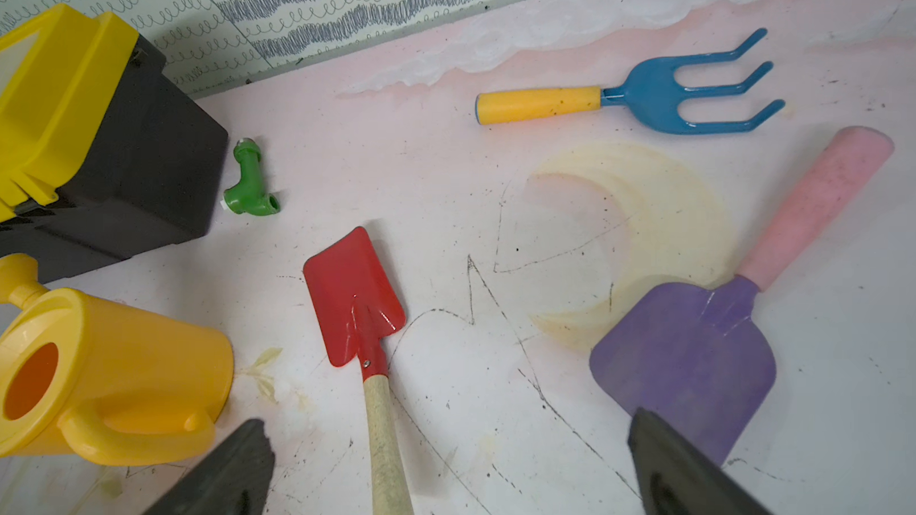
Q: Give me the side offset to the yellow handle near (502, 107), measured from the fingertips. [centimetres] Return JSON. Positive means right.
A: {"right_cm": 5}
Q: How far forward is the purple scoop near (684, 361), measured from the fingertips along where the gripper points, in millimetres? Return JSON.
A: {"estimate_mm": 100}
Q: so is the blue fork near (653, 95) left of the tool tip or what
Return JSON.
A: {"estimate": false}
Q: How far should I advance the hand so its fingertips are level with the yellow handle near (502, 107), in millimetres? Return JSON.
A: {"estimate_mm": 268}
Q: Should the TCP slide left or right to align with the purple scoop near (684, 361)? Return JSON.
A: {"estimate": "right"}
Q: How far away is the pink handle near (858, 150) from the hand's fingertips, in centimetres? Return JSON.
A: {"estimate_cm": 27}
